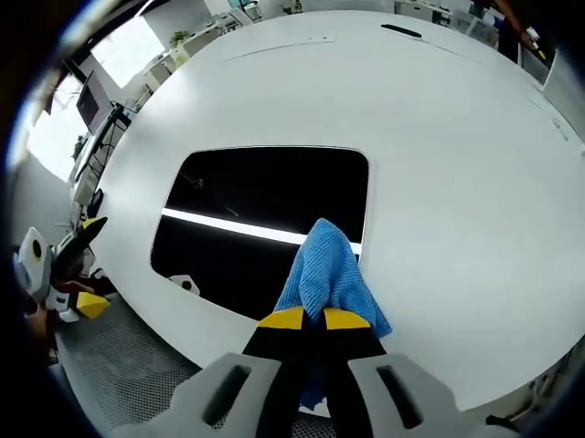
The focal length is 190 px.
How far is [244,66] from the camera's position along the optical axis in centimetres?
28.2

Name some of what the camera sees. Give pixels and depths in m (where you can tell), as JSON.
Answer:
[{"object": "big oval table", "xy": [457, 137], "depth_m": 0.151}, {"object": "mirror", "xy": [260, 205]}, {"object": "blue cloth", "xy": [324, 269], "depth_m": 0.102}]

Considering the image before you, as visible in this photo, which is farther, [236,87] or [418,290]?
[236,87]

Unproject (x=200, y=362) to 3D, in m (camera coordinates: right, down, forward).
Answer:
(-0.101, 0.142, 0.133)

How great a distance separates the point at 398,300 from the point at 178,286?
0.675 feet

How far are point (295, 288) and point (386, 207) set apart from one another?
0.10 meters

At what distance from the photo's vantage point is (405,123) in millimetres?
167

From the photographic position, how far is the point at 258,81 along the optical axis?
24.3 centimetres

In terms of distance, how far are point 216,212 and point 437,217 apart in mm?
201

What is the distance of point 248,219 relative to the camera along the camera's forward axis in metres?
0.16

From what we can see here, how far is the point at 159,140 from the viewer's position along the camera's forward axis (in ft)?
0.86

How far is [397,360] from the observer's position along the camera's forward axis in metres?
0.05

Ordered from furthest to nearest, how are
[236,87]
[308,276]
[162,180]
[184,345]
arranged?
[236,87]
[162,180]
[184,345]
[308,276]

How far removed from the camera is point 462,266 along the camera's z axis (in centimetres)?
11.7

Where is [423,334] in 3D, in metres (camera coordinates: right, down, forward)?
(0.096, 0.090, 0.110)

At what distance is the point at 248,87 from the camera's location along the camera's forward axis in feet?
0.80

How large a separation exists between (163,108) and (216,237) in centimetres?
42.9
